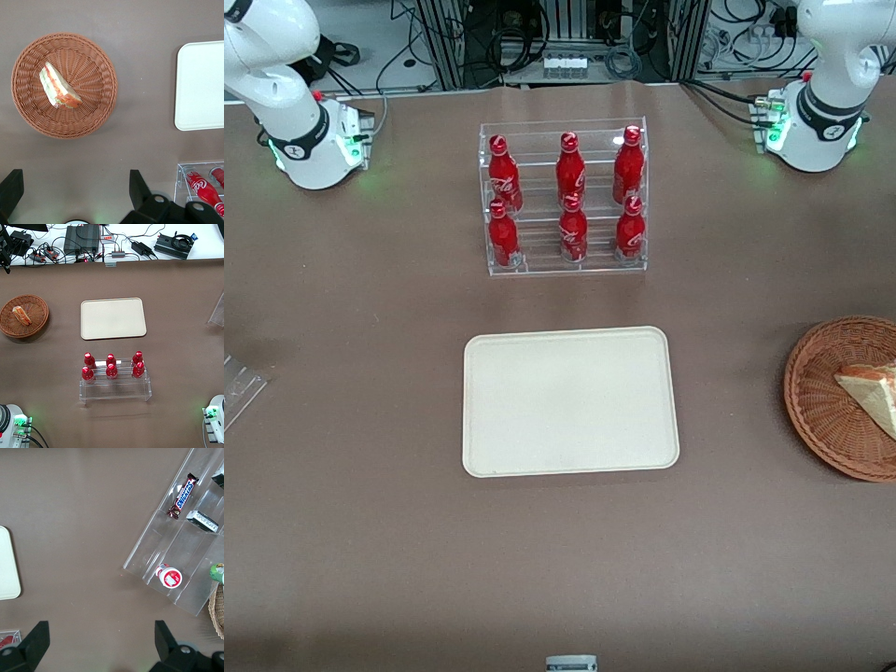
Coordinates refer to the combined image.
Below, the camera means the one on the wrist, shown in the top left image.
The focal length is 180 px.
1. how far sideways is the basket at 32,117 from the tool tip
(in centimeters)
15.9 cm to the left.
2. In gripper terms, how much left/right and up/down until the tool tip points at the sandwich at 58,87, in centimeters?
Jog 6.6 cm to the left and 7.2 cm up.
